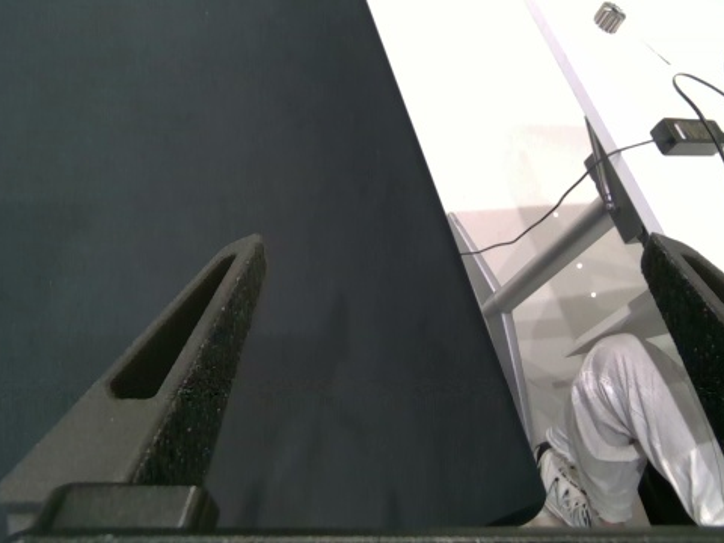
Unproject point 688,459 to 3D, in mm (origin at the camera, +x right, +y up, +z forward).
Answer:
(506, -292, 708)

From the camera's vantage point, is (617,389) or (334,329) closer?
(334,329)

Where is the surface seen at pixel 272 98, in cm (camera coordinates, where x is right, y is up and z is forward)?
(-9.5, 18.7, 54.2)

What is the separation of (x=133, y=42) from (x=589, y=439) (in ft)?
3.127

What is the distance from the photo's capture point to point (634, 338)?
0.806 meters

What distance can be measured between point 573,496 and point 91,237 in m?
1.020

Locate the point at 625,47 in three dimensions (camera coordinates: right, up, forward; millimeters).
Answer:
(450, 384, 793)

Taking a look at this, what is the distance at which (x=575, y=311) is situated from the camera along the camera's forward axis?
140.6 centimetres

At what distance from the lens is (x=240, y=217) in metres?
0.469

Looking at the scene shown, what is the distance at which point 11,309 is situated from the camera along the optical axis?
1.287ft

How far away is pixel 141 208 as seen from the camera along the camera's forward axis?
45.1 centimetres

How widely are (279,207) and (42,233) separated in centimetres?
19.2

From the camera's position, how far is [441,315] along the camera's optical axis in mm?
468

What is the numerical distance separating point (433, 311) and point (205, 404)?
0.389m

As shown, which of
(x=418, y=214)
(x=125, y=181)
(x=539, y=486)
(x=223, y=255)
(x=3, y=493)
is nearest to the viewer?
(x=3, y=493)

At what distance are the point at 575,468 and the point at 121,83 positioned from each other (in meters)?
1.108

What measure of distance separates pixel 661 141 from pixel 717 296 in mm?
718

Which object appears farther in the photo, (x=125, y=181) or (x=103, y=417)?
(x=125, y=181)

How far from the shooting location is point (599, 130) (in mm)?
693

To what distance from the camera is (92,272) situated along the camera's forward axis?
0.418 m

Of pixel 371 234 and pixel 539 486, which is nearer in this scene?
pixel 539 486

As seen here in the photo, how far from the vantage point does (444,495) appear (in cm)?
39.5

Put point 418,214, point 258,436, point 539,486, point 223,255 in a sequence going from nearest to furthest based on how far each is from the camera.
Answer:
point 223,255 < point 258,436 < point 539,486 < point 418,214
